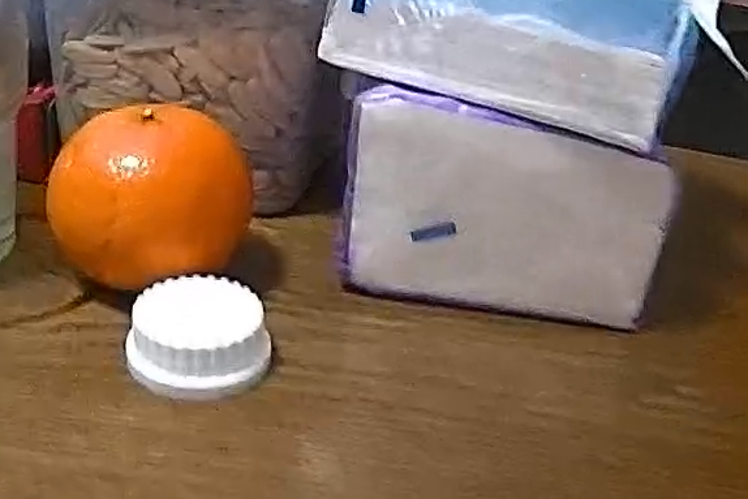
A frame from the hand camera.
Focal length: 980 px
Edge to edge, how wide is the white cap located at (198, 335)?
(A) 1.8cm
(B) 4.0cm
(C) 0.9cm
(B)
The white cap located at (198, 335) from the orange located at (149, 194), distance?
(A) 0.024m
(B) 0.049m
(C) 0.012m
(B)
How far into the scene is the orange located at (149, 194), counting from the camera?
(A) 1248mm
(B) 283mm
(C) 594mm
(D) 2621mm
(B)
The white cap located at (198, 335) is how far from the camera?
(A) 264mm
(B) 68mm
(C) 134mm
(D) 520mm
(A)
